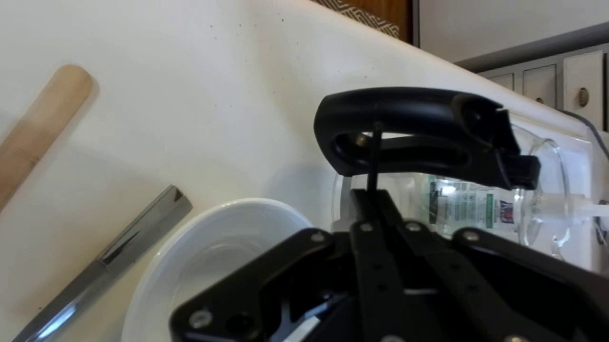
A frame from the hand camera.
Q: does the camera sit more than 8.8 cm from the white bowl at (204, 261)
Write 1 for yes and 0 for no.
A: 1
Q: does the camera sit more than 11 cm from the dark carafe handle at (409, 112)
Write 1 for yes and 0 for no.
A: 1
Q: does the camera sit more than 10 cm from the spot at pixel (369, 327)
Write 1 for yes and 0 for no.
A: 0
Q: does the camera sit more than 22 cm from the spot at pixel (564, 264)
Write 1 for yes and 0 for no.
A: 0
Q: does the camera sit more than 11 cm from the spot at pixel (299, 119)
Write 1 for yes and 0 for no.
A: 1
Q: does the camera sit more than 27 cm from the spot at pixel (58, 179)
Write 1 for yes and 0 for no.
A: 0
